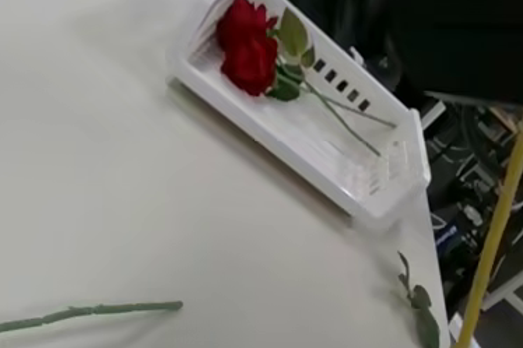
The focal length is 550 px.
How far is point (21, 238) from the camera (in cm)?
38.9
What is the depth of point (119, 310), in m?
0.386
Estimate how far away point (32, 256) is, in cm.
38.6
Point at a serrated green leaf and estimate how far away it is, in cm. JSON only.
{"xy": [292, 32], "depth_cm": 84.9}
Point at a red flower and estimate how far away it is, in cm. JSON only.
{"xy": [251, 58], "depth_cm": 74.1}
